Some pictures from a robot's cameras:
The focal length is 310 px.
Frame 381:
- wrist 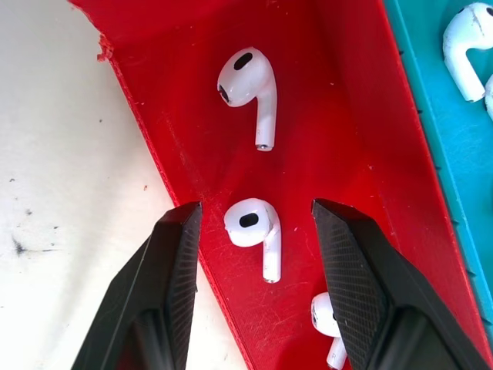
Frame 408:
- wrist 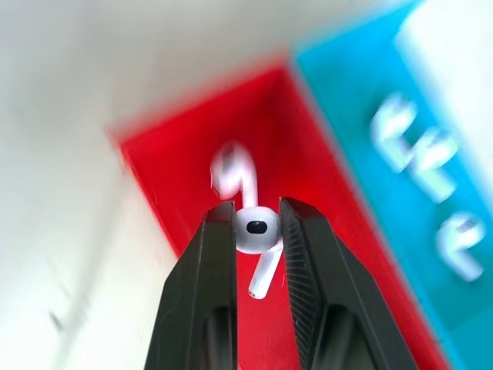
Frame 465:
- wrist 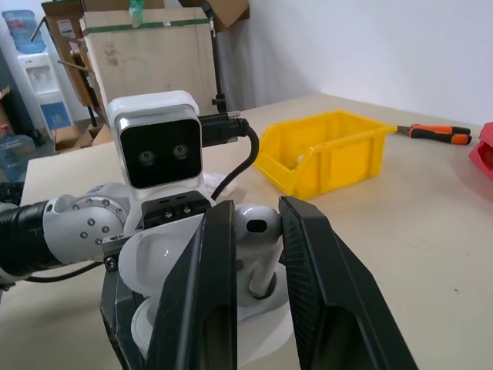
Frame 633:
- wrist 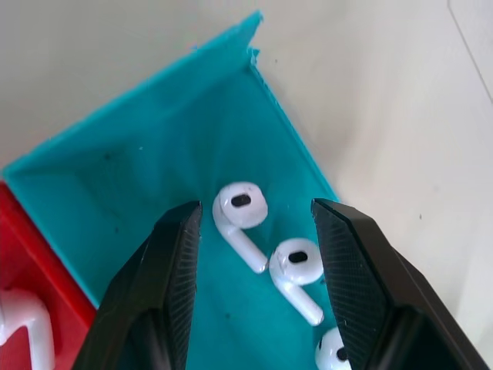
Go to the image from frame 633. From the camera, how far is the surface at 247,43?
~3.7 inches
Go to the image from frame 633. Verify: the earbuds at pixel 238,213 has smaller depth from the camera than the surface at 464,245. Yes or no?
yes
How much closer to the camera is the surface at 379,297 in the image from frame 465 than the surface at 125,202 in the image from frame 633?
1.7 inches
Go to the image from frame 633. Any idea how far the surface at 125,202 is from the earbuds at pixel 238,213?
~1.5 inches
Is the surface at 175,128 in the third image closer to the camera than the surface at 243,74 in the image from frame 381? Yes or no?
no
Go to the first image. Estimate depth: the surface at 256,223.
~4.2 inches
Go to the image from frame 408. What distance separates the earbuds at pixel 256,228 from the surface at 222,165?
~2.0 inches
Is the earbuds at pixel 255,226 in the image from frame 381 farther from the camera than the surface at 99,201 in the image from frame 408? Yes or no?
no
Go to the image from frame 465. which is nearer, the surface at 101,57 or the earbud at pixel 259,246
the earbud at pixel 259,246
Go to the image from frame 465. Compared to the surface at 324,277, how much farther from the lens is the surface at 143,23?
~31.8 inches
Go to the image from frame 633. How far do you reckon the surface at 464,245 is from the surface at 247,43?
~5.0 inches
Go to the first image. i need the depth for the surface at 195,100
~4.5 inches
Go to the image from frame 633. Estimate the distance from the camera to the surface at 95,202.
~4.0 inches
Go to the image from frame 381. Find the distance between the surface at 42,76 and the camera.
~4.5 inches
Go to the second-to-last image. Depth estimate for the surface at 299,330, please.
~2.8 inches
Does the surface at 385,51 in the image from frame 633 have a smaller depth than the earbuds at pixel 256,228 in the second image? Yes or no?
no
